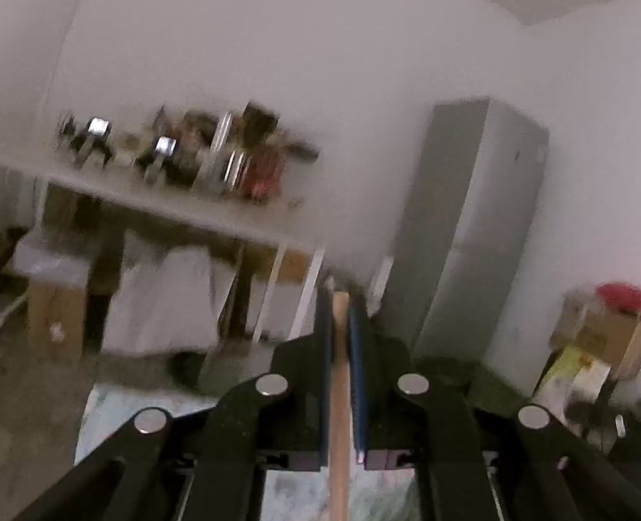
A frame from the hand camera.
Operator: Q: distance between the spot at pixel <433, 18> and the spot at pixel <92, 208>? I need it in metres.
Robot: Somewhere around 2.59 m.
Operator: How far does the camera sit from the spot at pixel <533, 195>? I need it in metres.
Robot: Roughly 2.20 m from the viewpoint.
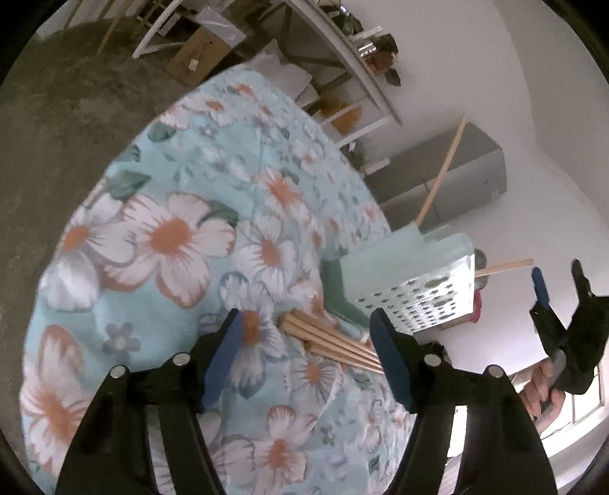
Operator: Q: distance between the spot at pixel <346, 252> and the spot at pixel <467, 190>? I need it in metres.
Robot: Somewhere around 2.24 m.
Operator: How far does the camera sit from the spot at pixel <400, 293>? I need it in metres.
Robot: Roughly 0.21 m from the viewpoint.
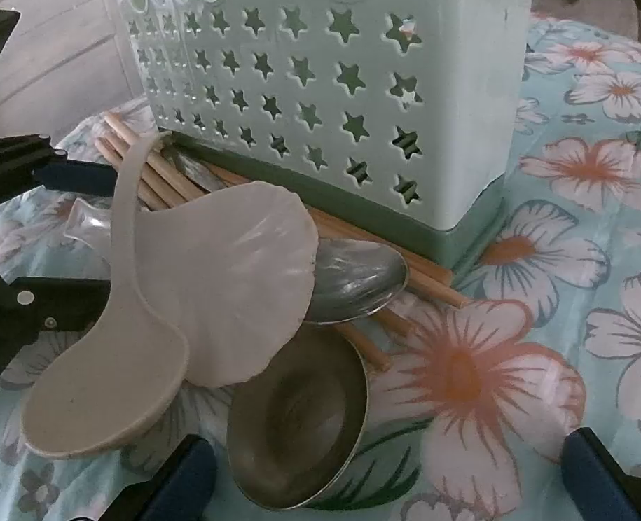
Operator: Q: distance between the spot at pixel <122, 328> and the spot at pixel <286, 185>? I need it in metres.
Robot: Somewhere around 0.08 m.
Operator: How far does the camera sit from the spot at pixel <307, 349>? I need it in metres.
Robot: Roughly 0.12 m from the viewpoint.
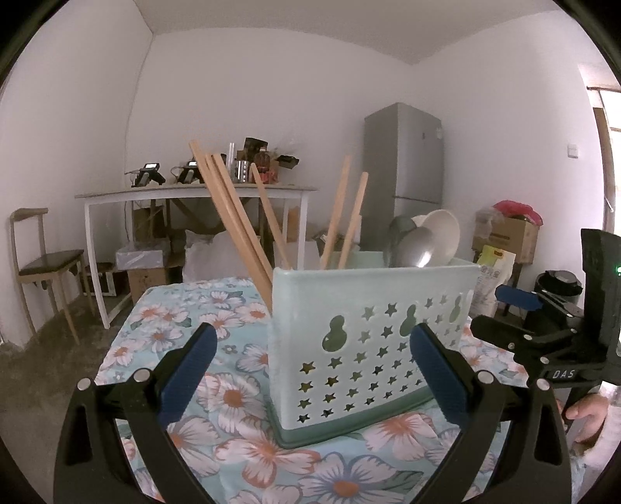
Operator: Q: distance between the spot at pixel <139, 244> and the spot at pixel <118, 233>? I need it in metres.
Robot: Somewhere around 0.97 m.
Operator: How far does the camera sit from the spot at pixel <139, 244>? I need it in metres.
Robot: Roughly 1.20 m from the viewpoint.
